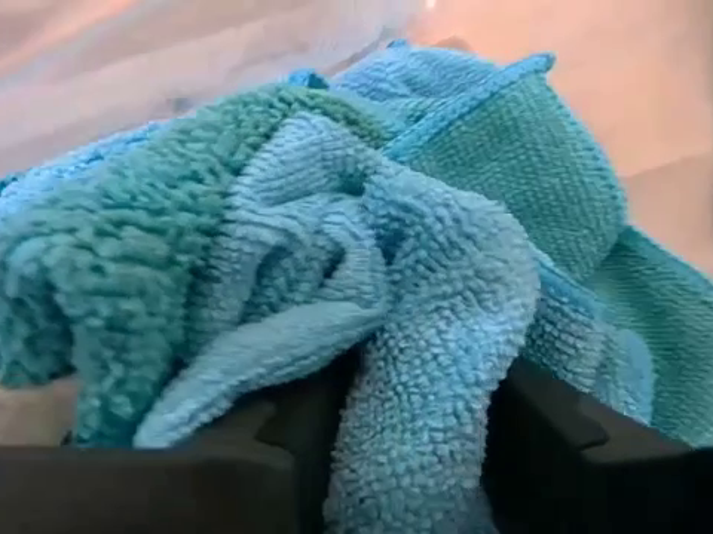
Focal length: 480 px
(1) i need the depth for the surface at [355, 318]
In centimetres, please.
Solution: 7.3 cm
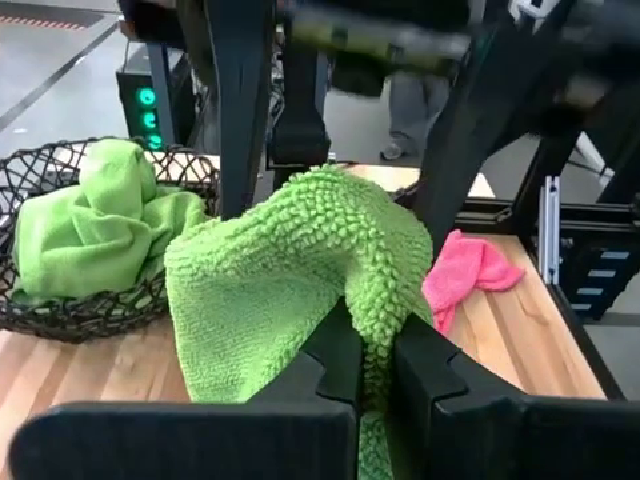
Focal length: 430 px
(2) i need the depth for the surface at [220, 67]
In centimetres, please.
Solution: 13.0 cm
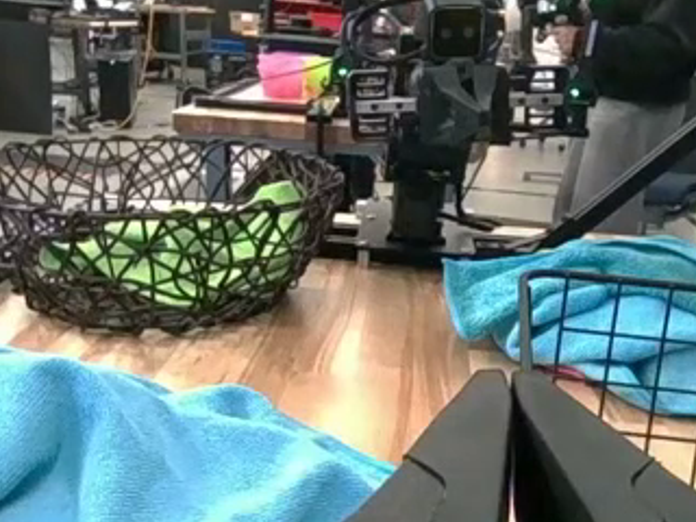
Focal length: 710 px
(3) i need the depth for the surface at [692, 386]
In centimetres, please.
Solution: 48.0 cm
